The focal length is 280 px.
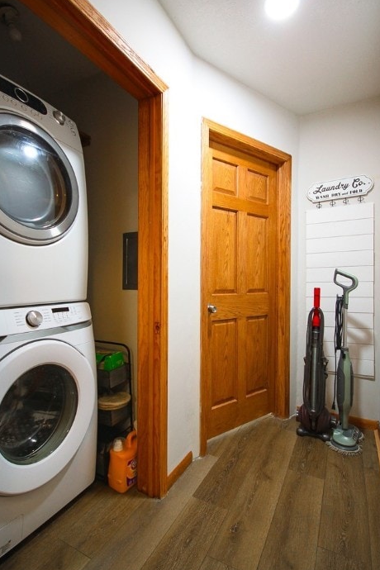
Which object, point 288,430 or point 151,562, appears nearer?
point 151,562

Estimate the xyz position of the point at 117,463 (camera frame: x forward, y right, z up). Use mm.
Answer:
(1436, -382, -939)

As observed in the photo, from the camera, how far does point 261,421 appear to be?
2.21m

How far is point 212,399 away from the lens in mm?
1948

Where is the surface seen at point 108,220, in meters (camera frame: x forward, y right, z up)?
(1.77, -0.53, 0.42)

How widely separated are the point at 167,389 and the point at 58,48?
81.3 inches

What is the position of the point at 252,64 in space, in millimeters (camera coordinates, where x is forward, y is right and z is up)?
(1774, 395, 1407)

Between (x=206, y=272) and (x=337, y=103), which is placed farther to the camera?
(x=337, y=103)

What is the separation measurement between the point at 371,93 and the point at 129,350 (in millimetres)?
2535

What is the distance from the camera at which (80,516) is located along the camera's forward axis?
4.15ft

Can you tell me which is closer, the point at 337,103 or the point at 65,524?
the point at 65,524

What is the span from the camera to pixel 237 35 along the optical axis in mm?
1547

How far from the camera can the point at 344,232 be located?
2202 millimetres

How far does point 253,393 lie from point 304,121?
7.56 ft

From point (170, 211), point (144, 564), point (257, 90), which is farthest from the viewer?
point (257, 90)

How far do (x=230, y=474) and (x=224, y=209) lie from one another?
1678 mm

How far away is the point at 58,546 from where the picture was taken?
3.64 ft

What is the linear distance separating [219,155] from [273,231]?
0.77 m

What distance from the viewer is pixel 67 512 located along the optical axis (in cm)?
129

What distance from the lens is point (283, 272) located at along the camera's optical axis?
226cm

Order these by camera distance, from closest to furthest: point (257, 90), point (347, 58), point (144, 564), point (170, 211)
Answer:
point (144, 564) < point (170, 211) < point (347, 58) < point (257, 90)

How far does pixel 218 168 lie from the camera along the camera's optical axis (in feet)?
6.37

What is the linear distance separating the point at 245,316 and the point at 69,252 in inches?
53.6
